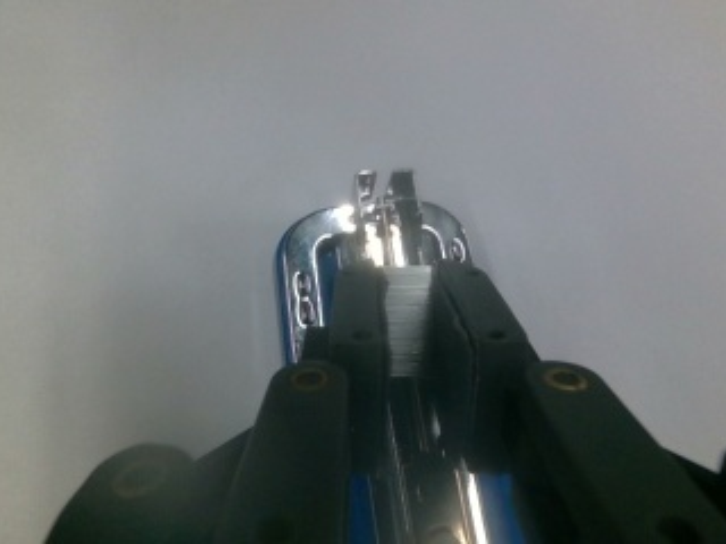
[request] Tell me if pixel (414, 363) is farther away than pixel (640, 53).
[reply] Nope.
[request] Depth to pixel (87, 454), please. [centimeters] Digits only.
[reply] 12.8
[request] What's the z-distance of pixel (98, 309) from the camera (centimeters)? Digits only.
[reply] 14.2
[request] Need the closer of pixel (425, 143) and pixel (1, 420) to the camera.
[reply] pixel (1, 420)
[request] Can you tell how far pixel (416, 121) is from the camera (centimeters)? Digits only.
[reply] 17.4
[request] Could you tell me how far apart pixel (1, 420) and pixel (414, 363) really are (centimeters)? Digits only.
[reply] 11.4
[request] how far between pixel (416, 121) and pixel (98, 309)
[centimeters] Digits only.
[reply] 11.9
